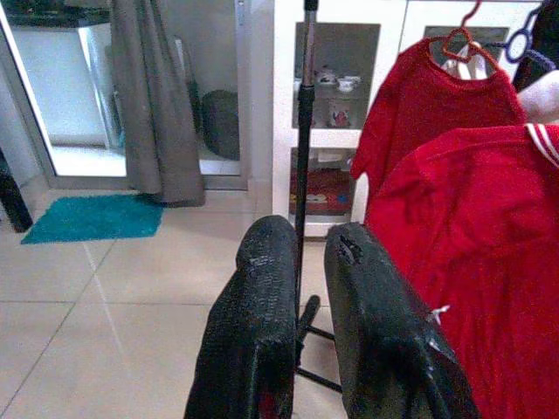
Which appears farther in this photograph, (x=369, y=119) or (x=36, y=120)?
(x=36, y=120)

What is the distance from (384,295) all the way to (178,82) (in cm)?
133.0

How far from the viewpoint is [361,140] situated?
2.403 ft

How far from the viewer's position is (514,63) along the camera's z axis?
47.4 cm

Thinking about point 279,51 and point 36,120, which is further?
point 36,120

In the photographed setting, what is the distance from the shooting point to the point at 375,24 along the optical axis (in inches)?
37.44

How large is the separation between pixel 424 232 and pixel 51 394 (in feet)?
3.168

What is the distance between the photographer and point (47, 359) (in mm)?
941

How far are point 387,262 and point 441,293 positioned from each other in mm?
343

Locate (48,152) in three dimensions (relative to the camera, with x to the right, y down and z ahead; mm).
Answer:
(-1005, -251, 1529)

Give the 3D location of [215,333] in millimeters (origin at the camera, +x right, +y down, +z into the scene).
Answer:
(-12, 21, 62)

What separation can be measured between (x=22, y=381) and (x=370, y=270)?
3.742ft

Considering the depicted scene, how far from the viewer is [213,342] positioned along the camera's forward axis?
0.061 meters

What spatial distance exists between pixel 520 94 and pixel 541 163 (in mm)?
193

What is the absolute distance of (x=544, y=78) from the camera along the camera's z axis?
1.393 ft

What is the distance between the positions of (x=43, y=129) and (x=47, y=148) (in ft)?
0.268

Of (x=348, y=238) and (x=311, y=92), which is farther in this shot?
(x=311, y=92)

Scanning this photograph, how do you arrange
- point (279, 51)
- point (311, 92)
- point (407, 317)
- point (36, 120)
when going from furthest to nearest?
1. point (36, 120)
2. point (279, 51)
3. point (311, 92)
4. point (407, 317)

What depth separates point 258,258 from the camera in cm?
7.4

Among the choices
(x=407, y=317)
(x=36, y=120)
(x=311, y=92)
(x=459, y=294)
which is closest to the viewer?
(x=407, y=317)

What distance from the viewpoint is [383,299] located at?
6.4 centimetres

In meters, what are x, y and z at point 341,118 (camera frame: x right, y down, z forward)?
(0.188, -0.291, 1.126)

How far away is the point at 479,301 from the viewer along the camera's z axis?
0.357 meters
